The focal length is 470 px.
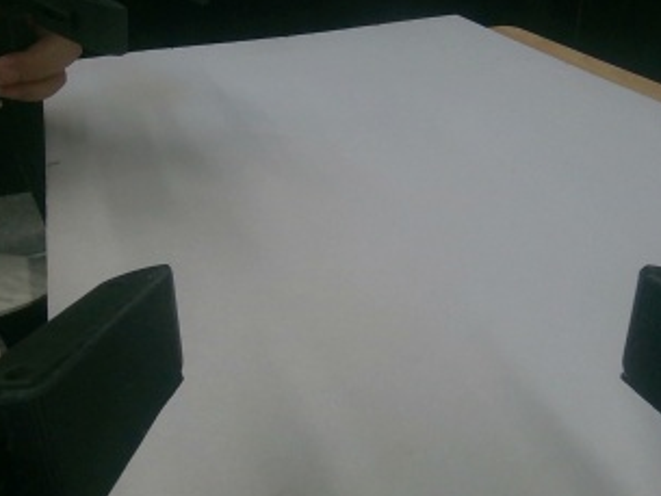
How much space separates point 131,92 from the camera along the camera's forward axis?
415mm

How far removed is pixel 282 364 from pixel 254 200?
125 millimetres

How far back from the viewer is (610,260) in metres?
0.255

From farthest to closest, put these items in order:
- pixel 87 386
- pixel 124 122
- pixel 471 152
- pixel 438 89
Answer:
pixel 438 89 > pixel 124 122 > pixel 471 152 > pixel 87 386

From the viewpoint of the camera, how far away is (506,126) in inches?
15.05

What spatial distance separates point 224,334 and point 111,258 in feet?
0.275

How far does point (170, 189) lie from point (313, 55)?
275mm

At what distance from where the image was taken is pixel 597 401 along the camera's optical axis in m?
0.187

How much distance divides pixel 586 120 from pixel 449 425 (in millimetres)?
331

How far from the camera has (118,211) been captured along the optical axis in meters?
0.282

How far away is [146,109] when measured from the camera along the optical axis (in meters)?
0.391

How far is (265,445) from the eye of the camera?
6.79 inches

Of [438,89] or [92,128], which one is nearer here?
[92,128]

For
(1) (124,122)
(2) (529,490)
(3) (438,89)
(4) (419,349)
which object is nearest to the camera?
(2) (529,490)

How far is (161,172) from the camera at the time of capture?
0.316 meters

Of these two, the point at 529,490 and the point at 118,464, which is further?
the point at 529,490

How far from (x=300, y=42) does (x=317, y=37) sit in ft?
0.093

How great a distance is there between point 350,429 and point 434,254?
0.373 ft

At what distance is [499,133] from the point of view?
0.373 metres

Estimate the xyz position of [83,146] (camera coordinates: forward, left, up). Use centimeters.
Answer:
(34.0, 17.5, 7.2)

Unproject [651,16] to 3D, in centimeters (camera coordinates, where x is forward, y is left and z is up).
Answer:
(148.3, -104.1, 75.3)

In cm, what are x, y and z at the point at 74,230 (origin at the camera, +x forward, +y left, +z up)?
(26.7, 14.2, 1.0)

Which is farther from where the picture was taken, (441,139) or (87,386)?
(441,139)
